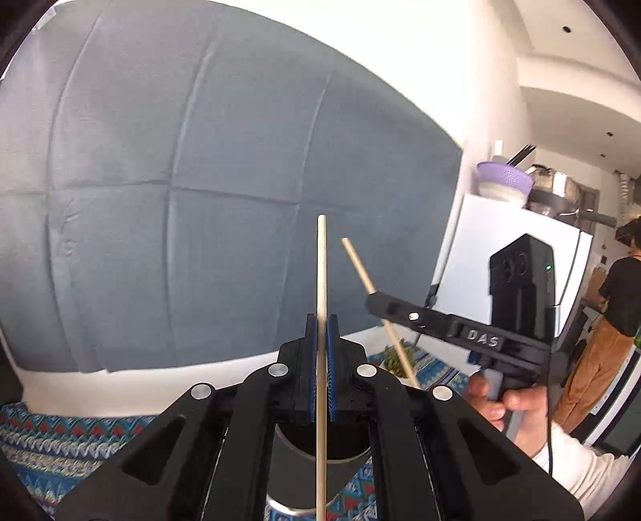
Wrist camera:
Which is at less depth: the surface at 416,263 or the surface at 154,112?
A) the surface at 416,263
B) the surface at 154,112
B
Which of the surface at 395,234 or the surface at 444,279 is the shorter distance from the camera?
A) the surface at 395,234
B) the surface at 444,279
A
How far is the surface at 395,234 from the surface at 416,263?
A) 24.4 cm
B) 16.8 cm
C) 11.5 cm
B
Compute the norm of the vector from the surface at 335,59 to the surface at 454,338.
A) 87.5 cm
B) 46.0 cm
B
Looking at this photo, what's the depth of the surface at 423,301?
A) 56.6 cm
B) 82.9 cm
B
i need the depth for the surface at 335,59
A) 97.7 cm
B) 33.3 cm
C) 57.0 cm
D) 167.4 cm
B
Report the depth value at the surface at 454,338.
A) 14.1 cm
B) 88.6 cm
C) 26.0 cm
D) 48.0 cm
A
